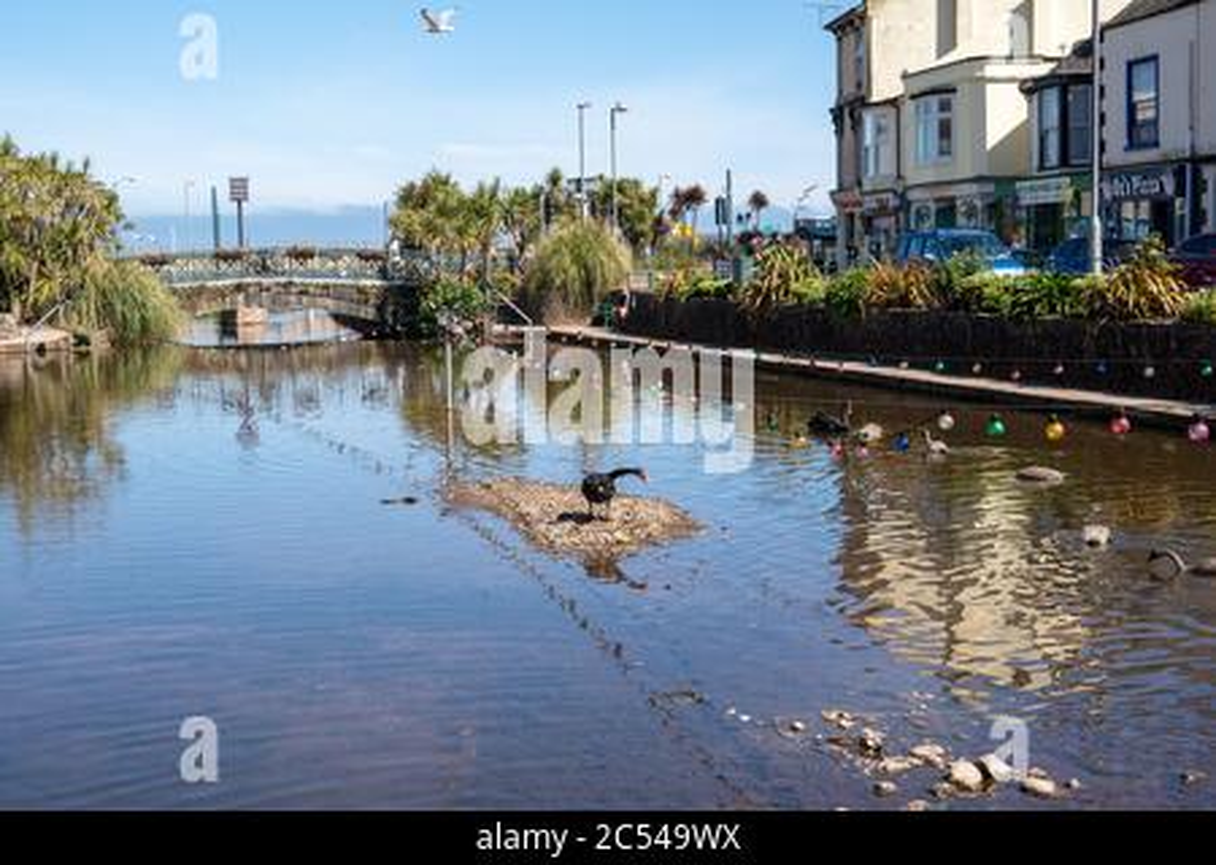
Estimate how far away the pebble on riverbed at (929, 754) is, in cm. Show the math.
Endpoints: (910, 748), (949, 762)
Physical size ≈ 29.9 cm
Size in pixels = √((949 - 910)² + (762 - 748)²) = 41 px
Focal length ≈ 1690 px
Distance = focal length · physical size / size in pixels = 1690 · 29.9 / 41 = 1232.5 cm
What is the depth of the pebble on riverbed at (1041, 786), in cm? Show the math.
Endpoints: (1019, 783), (1060, 790)
Physical size ≈ 28.9 cm
Size in pixels = √((1060 - 1019)² + (790 - 783)²) = 42 px
Distance = focal length · physical size / size in pixels = 1690 · 28.9 / 42 = 1162.9 cm
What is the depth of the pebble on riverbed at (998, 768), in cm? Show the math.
Endpoints: (986, 754), (1008, 782)
Physical size ≈ 25.4 cm
Size in pixels = √((1008 - 986)² + (782 - 754)²) = 36 px
Distance = focal length · physical size / size in pixels = 1690 · 25.4 / 36 = 1192.4 cm
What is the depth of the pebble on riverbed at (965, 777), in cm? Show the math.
Endpoints: (947, 776), (987, 777)
Physical size ≈ 28.3 cm
Size in pixels = √((987 - 947)² + (777 - 776)²) = 40 px
Distance = focal length · physical size / size in pixels = 1690 · 28.3 / 40 = 1195.7 cm
